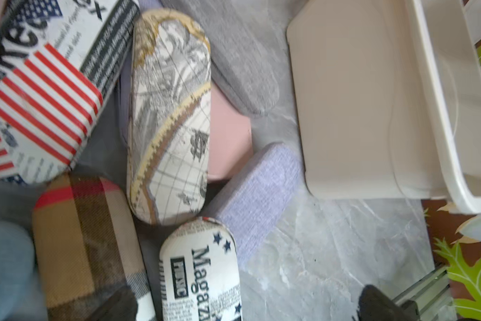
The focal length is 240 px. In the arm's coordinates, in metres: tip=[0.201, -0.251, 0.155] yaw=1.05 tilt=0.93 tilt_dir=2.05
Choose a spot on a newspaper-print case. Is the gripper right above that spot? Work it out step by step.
Newspaper-print case: at (201, 298)
Where the gripper would land: (174, 275)
Error right in the image: about 0.021 m
Error up in the image: about -0.016 m
Image right, in the arm's axes = (cos(yaw), sin(yaw)) = (cos(1.05), sin(1.05)) = (0.498, 0.867)
Image up, in the arm's axes = (-sin(yaw), cos(yaw)) = (-0.867, 0.498)
Move = error right * image right + error up * image up = 0.021 * (0.498, 0.867) + (-0.016) * (-0.867, 0.498) = (0.024, 0.010) m
New position = tip + move = (0.201, -0.251) + (0.024, 0.010) = (0.225, -0.241) m
Distance to move = sqrt(0.024^2 + 0.010^2) = 0.026 m
Lined up (within 0.02 m)? 0.026 >= 0.02, so no
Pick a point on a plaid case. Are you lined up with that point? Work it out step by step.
Plaid case: at (86, 243)
Where the gripper would land: (174, 275)
Error right in the image: about -0.053 m
Error up in the image: about 0.019 m
Image right, in the arm's axes = (cos(yaw), sin(yaw)) = (cos(1.05), sin(1.05)) = (0.498, 0.867)
Image up, in the arm's axes = (-sin(yaw), cos(yaw)) = (-0.867, 0.498)
Move = error right * image right + error up * image up = -0.053 * (0.498, 0.867) + 0.019 * (-0.867, 0.498) = (-0.043, -0.036) m
New position = tip + move = (0.201, -0.251) + (-0.043, -0.036) = (0.158, -0.287) m
Distance to move = sqrt((-0.043)^2 + (-0.036)^2) = 0.056 m
Lined up (within 0.02 m)? 0.056 >= 0.02, so no
